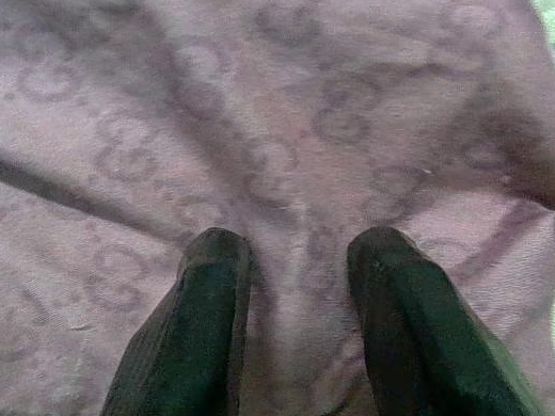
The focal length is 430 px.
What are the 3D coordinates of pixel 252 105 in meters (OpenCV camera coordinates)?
(-0.006, -0.023, 0.098)

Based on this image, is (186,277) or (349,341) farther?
(349,341)

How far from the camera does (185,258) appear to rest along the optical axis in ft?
0.268

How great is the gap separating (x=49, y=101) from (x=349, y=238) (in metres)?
0.079

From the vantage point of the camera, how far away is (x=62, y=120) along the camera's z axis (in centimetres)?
10.5

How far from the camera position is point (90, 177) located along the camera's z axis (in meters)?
0.103

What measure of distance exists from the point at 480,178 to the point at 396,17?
43mm

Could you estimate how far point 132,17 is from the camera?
0.096 m

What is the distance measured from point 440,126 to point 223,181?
0.052 m

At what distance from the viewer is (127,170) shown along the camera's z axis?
0.105 metres

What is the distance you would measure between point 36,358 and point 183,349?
0.179 feet

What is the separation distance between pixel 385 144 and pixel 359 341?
0.046 meters

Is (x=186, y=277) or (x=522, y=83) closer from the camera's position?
(x=186, y=277)

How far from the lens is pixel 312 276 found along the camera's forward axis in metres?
0.098

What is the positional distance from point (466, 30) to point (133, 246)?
0.296 feet

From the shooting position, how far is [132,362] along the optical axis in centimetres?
6.1

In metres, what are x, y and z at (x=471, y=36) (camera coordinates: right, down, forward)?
(0.042, -0.037, 0.096)

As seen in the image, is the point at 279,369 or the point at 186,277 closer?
the point at 186,277

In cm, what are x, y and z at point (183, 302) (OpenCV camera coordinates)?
(-1.5, 1.5, 6.8)

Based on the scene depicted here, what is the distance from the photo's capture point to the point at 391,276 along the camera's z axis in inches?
2.96

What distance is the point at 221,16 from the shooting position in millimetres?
93
